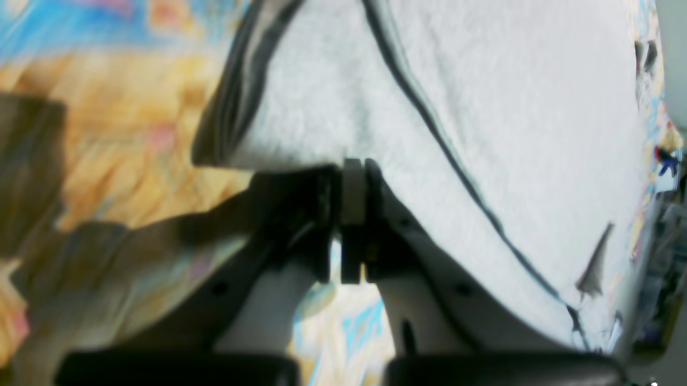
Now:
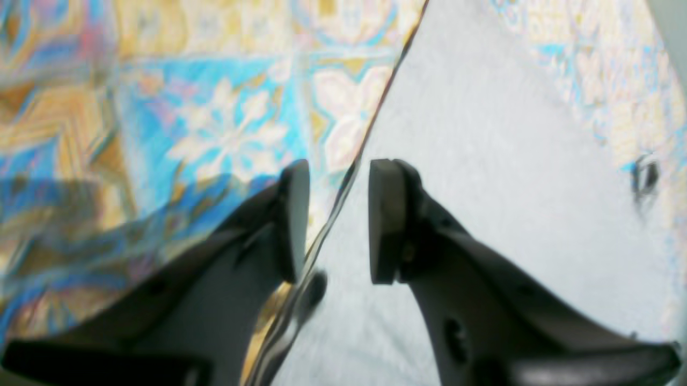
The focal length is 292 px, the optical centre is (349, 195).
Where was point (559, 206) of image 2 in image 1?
[562, 153]
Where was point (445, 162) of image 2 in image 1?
[456, 51]
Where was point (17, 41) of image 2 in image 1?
out of view
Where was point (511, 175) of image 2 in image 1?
[526, 99]
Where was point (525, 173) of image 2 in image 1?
[539, 102]
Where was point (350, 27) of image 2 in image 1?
out of view
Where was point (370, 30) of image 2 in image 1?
out of view
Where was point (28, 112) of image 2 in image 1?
out of view
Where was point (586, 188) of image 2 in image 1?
[587, 139]
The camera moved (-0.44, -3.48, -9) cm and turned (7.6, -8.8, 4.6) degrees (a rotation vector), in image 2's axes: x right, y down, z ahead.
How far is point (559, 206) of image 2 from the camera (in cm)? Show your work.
Match in image 1: (562, 153)
Lens distortion: small
Without the rotation = (562, 153) rotated by (-7.6, 8.8, -4.6) degrees = (633, 168)
Parallax in x = 633 − 559 = 74 px
Pixels from centre = 633 − 349 = 284 px
Depth = (focal length × move right − pixels from centre × move ahead) ÷ parallax = (292 × (-0.44) − 284 × (-9)) ÷ 74 = (-128.48 − (-2556)) ÷ 74 = 2427.52 ÷ 74 = 32.8 cm
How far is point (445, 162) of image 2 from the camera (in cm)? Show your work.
Match in image 1: (456, 51)
Lens distortion: small
Without the rotation = (456, 51) rotated by (-7.6, 8.8, -4.6) degrees = (491, 79)
Parallax in y = 79 − 162 = -83 px
Pixels from centre = 79 − 195 = -116 px
Depth = (focal length × move down − pixels from centre × move ahead) ÷ parallax = (292 × (-3.48) − (-116) × (-9)) ÷ (-83) = (-1016.16 − 1044) ÷ (-83) = -2060.16 ÷ (-83) = 24.8 cm
